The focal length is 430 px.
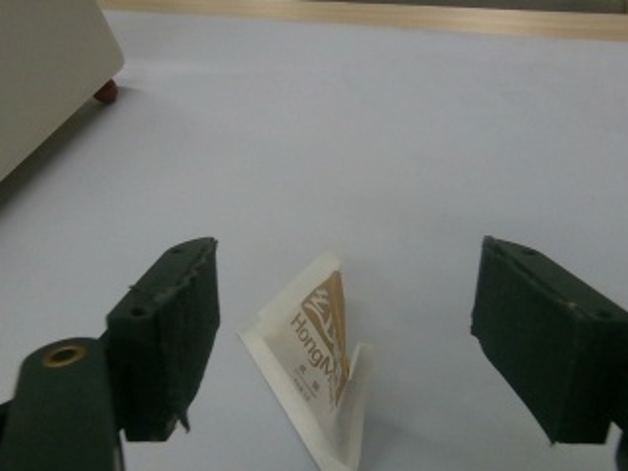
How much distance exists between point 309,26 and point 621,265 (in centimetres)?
24.7

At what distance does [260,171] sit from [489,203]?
112 mm

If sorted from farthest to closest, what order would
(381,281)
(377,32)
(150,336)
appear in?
(377,32) > (381,281) > (150,336)

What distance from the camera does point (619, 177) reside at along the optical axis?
0.620 feet

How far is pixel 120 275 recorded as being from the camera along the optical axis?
0.192 metres

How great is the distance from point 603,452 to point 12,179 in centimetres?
29.9

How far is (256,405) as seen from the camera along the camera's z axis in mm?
150

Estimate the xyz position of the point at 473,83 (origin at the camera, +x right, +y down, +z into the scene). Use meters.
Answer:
(0.090, -0.086, 0.242)

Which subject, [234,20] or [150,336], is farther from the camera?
[234,20]

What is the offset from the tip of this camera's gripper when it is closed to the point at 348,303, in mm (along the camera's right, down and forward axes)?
(6, 20, 57)

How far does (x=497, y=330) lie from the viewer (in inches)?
3.59

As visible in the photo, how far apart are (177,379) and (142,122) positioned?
22.7cm

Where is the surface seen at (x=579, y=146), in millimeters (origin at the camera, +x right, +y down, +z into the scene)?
(126, -42, 203)

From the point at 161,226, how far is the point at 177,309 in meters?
0.143

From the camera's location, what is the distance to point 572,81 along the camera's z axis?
23.2cm

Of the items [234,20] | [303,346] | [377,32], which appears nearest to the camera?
[303,346]

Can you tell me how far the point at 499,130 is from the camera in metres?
0.216

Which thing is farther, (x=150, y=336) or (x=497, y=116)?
(x=497, y=116)

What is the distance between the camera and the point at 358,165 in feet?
0.703

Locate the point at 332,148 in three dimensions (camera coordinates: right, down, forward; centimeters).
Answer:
(1.0, -4.6, 22.5)

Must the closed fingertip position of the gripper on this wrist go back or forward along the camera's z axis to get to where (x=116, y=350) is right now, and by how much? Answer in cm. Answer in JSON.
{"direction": "back", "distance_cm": 4.5}

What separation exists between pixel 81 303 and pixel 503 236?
184 mm

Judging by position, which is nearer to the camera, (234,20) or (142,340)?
(142,340)

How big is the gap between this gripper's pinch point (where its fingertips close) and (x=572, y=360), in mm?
57

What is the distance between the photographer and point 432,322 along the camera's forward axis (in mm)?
160

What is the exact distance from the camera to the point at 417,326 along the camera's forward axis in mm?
160

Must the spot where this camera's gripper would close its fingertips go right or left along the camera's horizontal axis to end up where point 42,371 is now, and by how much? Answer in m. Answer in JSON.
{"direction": "left", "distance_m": 0.046}
